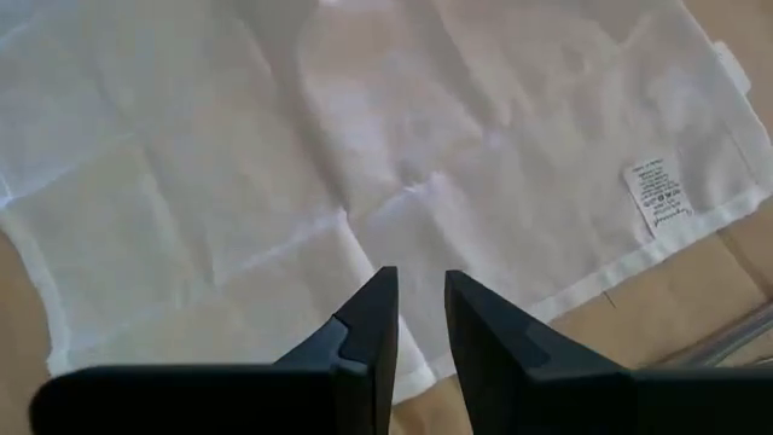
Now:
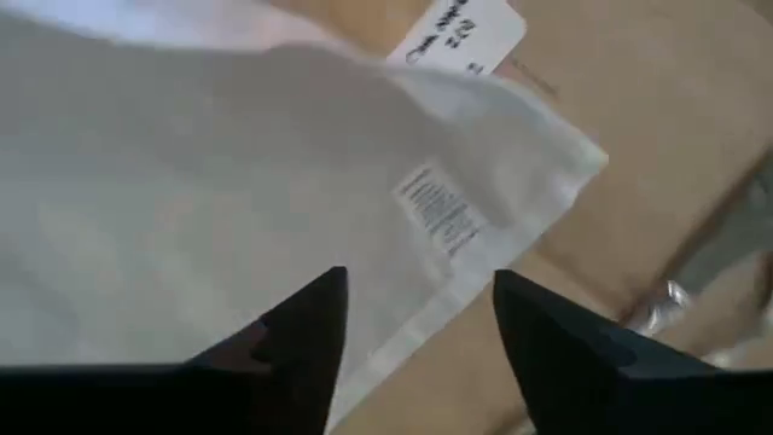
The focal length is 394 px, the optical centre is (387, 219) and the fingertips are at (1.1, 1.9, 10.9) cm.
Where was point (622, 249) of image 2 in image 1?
out of view
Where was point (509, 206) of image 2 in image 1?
[709, 199]
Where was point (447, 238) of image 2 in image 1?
[656, 212]
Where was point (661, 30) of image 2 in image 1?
out of view
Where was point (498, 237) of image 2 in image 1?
[694, 219]
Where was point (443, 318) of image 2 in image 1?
[639, 267]
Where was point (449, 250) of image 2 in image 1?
[655, 221]
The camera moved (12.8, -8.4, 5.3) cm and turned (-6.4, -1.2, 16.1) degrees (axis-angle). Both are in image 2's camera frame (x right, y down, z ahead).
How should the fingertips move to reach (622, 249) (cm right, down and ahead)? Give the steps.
In image 1: out of view, so can't triangulate
Depth by eye ≈ 16.3 cm
Right of the camera ≈ 9.9 cm
Down from the camera ≈ 1.3 cm
From the fingertips = (right, down, depth) - fingertips = (9.9, 1.3, 16.3) - (1.1, 1.9, 10.9) = (8.8, -0.6, 5.4) cm
Between the fingers? no
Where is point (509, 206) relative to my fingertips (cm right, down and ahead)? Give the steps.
In image 1: (709, 199)
Lens distortion: small
Without the rotation = (709, 199) rotated by (6.4, 1.2, -16.1) degrees = (706, 60)
Shift in x = 706 - 509 = 197 px
Pixels from centre = 706 - 387 = 319 px
Depth = (focal length * move right - pixels from centre * move ahead) / shift = (394 * 12.8 - 319 * 5.3) / 197 = (5043.2 - 1690.7) / 197 = 3352.5 / 197 = 17.0 cm
Right of the camera = (x - centre x) * depth / focal length = (509 - 387) * 17.0 / 394 = 5.3 cm
Down from the camera = (y - centre y) * depth / focal length = (206 - 219) * 17.0 / 394 = -0.6 cm
From the fingertips = (right, down, depth) - fingertips = (5.3, -0.6, 17.0) - (1.1, 1.9, 10.9) = (4.2, -2.5, 6.1) cm
Between the fingers? no
